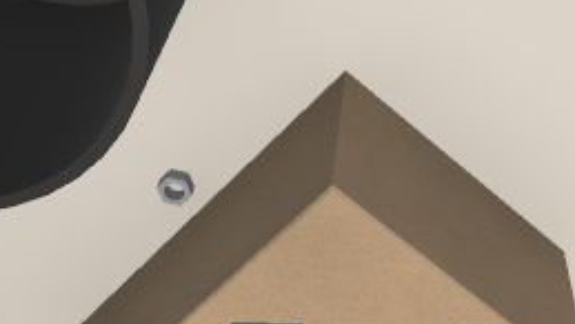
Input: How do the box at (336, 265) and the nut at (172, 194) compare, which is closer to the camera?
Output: The box.
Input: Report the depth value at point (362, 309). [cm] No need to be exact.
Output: 28 cm or so.
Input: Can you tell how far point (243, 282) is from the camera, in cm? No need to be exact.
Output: It's roughly 28 cm from the lens.
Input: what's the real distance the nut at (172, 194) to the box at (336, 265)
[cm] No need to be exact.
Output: That's roughly 8 cm.
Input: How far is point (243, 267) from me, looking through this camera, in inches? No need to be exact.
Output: 11 in or so.
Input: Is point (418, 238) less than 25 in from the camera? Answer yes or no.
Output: Yes
